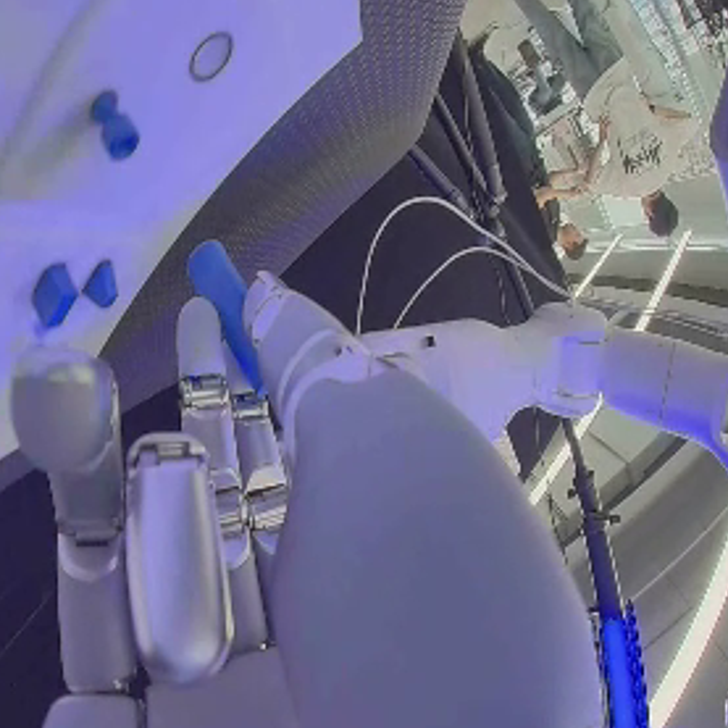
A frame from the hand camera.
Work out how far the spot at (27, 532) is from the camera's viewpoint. Maybe 51.3 cm.
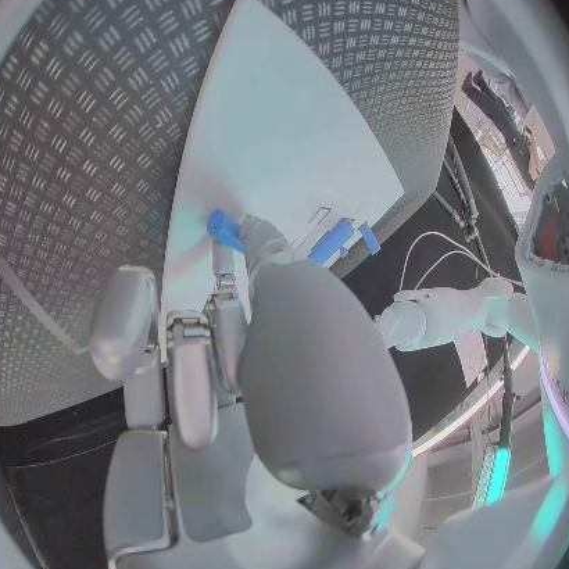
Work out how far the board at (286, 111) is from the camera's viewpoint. Maybe 8.1 cm.
